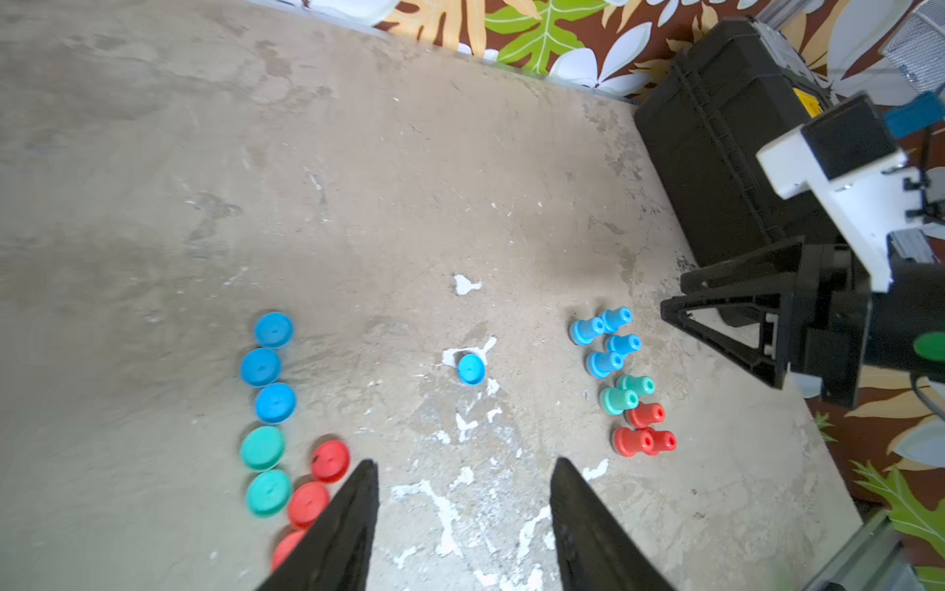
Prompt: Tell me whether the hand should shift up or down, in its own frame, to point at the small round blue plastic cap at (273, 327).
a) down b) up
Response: a

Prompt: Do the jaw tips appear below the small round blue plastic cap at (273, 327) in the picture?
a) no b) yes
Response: b

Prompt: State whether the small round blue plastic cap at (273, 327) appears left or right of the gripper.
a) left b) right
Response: a

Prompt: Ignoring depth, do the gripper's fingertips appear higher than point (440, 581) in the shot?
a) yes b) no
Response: a

